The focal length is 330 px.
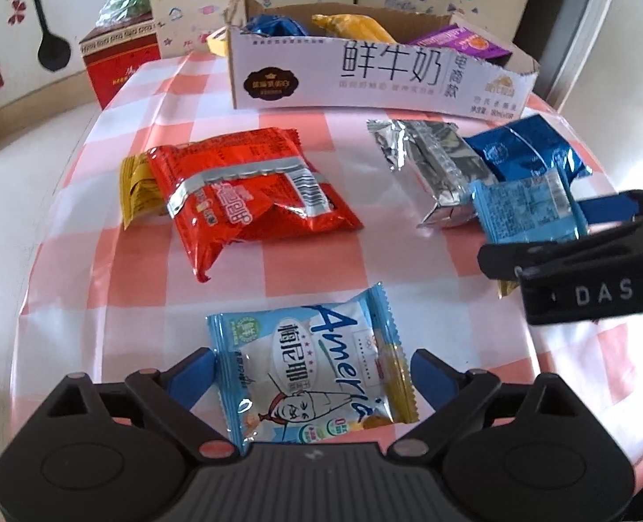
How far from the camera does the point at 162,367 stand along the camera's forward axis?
0.143 meters

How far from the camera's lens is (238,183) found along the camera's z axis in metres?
0.160

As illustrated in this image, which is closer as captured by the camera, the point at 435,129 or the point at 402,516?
the point at 402,516

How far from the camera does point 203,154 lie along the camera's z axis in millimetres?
166

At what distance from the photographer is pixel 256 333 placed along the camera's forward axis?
0.484ft

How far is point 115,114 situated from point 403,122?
0.876 feet

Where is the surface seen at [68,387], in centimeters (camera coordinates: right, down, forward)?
(-7.1, 3.5, 6.7)

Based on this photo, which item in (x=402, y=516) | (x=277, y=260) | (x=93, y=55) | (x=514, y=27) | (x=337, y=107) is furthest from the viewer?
(x=93, y=55)

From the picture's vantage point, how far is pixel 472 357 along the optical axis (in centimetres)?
15.7

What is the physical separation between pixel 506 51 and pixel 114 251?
0.401 metres

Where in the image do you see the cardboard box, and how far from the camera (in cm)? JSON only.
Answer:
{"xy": [362, 75], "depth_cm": 23.2}

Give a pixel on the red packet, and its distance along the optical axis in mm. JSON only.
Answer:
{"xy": [247, 190], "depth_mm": 159}

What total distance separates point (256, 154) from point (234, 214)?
0.161 feet

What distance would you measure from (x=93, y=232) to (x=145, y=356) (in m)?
0.098

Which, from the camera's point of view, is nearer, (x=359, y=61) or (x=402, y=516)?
(x=402, y=516)

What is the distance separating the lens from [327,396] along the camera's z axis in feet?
0.446

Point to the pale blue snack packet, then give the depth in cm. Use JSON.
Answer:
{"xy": [313, 367], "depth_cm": 14.2}

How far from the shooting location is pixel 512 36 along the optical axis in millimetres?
366

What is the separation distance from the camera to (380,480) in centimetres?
4.9

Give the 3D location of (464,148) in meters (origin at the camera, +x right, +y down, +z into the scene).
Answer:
(0.099, -0.079, 0.204)

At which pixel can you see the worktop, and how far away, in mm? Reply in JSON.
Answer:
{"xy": [450, 261], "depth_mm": 187}
